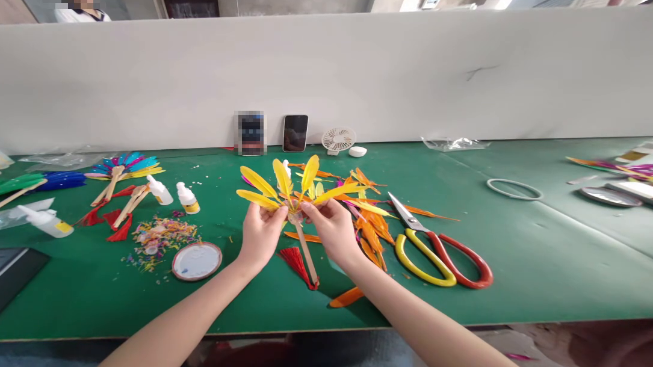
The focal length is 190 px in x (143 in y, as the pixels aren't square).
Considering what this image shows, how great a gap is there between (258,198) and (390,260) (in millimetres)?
245

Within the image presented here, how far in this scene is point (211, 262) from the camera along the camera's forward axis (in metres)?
0.261

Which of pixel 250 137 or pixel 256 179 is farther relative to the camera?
pixel 250 137

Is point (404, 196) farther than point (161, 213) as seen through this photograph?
Yes

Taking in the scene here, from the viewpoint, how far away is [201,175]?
454 mm

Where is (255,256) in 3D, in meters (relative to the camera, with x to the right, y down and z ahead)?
(-0.084, 0.121, 0.228)

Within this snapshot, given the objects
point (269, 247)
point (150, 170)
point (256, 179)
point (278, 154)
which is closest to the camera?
point (269, 247)

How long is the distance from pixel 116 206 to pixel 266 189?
36.2cm

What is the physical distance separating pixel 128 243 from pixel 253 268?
0.252 m

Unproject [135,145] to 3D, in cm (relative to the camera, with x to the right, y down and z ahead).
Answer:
(-61.5, -17.1, 48.0)

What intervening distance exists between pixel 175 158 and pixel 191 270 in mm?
477

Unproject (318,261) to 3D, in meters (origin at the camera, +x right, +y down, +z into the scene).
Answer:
(-0.013, 0.161, 0.319)

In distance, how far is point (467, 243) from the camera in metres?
0.432

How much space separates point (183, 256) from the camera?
0.258 metres

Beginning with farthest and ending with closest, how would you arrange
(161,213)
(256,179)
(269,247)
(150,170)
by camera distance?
1. (150,170)
2. (161,213)
3. (256,179)
4. (269,247)

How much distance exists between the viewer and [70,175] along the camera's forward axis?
0.337 metres

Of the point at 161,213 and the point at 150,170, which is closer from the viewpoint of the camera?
the point at 161,213

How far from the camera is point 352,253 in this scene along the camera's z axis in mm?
260

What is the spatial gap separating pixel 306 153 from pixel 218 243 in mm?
467

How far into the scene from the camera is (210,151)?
57.9 cm

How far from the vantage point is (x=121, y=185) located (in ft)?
1.186

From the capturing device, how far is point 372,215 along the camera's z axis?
0.428m

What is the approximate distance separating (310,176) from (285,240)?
155mm
